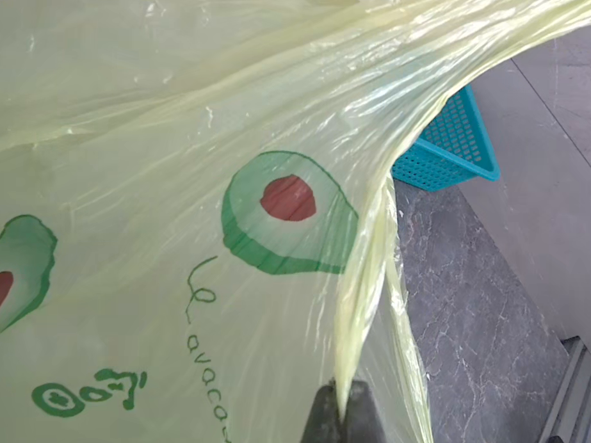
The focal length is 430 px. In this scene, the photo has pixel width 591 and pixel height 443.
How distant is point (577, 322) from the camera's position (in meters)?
0.72

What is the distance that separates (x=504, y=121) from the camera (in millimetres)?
703

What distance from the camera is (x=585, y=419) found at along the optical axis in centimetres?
62.7

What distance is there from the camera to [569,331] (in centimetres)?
73.1

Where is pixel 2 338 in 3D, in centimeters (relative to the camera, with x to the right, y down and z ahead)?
(-10.8, 3.9, 18.0)

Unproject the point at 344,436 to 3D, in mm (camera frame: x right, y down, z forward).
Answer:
(10, 36, 83)

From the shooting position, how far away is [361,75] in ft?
0.39

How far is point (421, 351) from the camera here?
1.697ft

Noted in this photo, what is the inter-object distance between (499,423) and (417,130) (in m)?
0.53

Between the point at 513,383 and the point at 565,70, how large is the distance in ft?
1.47

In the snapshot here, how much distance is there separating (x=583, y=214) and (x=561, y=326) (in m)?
0.20

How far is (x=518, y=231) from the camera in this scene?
0.74 m

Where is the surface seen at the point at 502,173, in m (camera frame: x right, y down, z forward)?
(0.375, -0.083, 0.732)

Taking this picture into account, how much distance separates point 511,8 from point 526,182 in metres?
0.70

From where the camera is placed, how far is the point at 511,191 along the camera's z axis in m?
0.73

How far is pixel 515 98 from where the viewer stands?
0.68 metres
